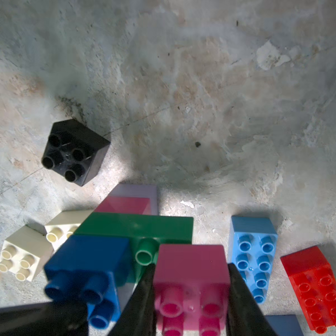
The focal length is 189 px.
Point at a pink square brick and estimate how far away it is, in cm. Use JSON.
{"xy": [190, 279], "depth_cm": 7.3}
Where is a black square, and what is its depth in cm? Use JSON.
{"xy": [74, 150], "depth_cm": 12.0}
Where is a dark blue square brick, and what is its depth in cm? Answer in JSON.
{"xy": [89, 261], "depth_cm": 8.3}
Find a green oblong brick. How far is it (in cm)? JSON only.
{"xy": [136, 225], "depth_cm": 10.3}
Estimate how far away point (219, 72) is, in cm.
12.1
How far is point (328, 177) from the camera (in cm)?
14.1
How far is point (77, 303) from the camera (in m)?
0.075
